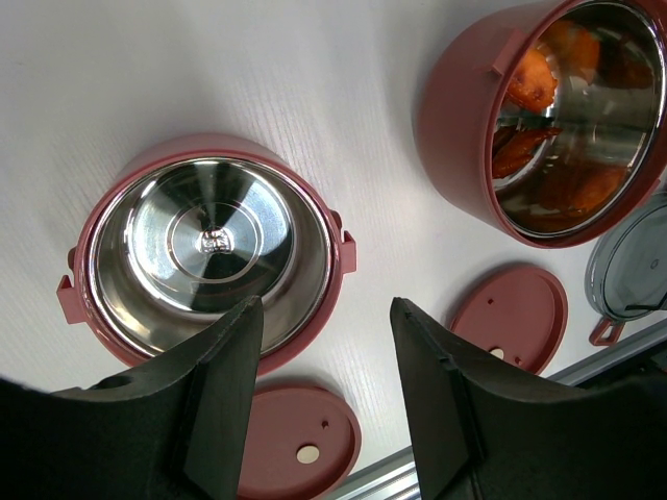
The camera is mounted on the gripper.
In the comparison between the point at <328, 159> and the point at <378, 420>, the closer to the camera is the point at <328, 159>.
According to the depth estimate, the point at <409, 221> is 12.8 inches from the camera.
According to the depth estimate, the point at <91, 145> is 9.3 inches from the camera.
